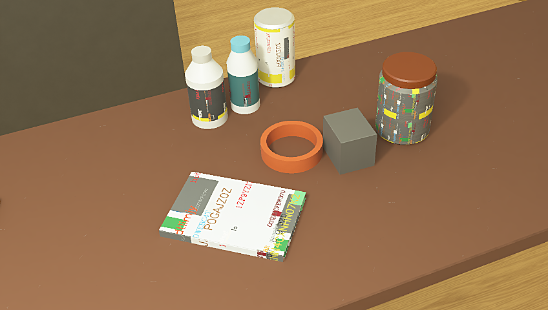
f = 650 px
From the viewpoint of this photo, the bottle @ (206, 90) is 38.7 inches away.
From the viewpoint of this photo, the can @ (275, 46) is 41.4 inches away.
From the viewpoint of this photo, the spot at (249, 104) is 41.2 inches away.
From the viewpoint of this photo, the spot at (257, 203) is 35.1 inches away.
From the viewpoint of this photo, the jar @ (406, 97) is 36.3 inches away.
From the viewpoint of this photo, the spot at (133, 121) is 41.6 inches away.
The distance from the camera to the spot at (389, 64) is 36.9 inches.
